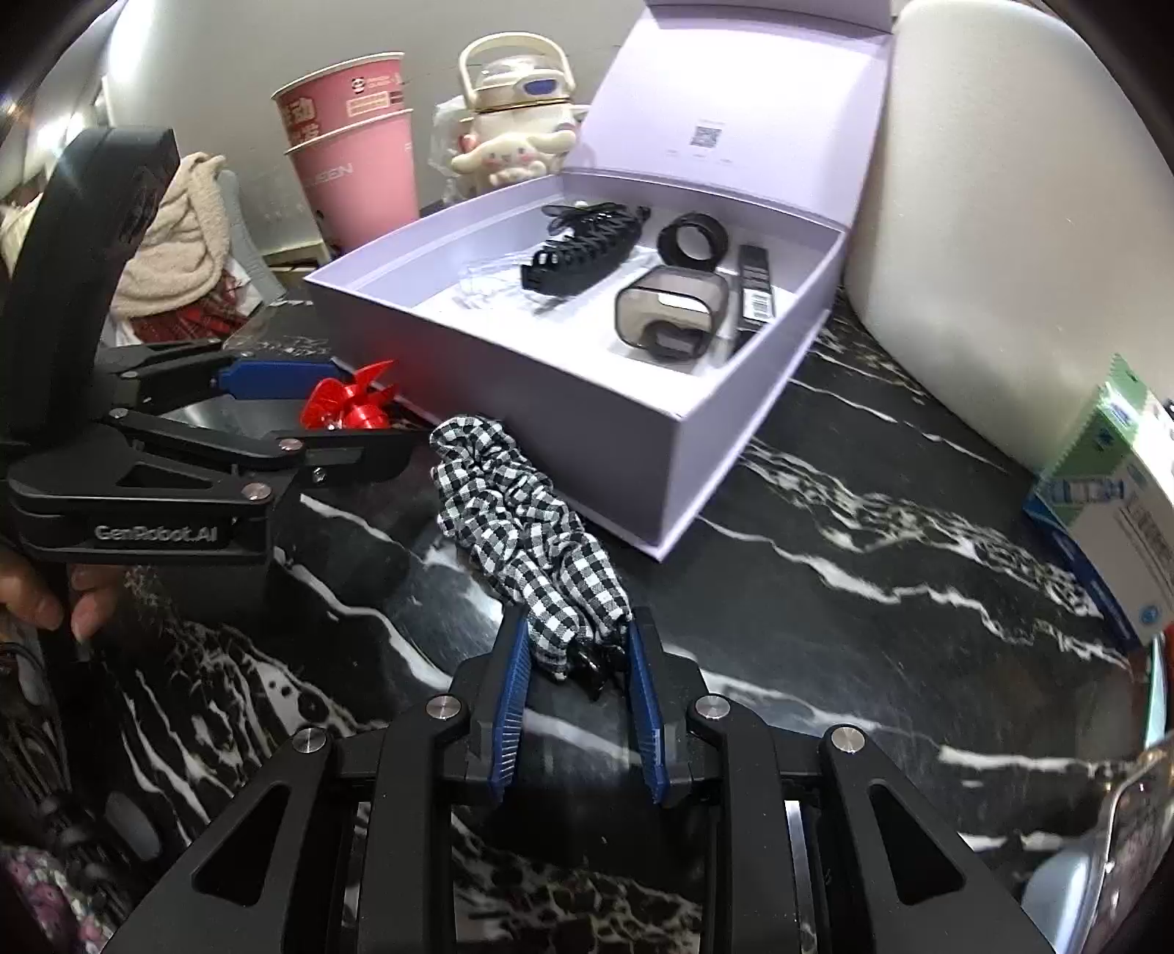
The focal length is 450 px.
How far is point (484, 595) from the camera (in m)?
0.140
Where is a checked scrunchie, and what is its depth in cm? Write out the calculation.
Position in the image: (525, 514)
Opposite edges: (487, 583), (580, 518)
Apparent size = sqrt((580 - 487)**2 + (583 - 518)**2) = 113 px
Actual size ~ 3.5 cm
Depth = focal length * actual size / apparent size = 450 * 3.5 / 113 = 13.9 cm
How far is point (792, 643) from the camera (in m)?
0.123
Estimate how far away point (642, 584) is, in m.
0.139
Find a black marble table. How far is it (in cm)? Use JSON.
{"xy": [843, 588], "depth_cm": 13.2}
